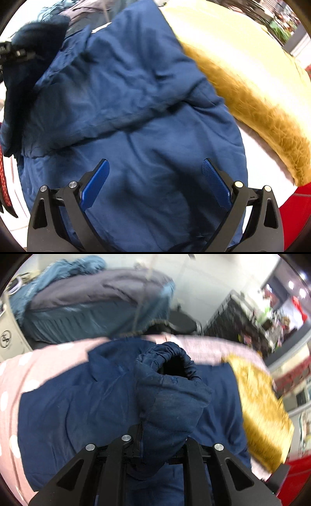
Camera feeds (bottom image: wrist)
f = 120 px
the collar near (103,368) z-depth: 26 cm
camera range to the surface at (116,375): 26 cm
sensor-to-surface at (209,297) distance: 86 cm
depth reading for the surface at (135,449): 7 cm
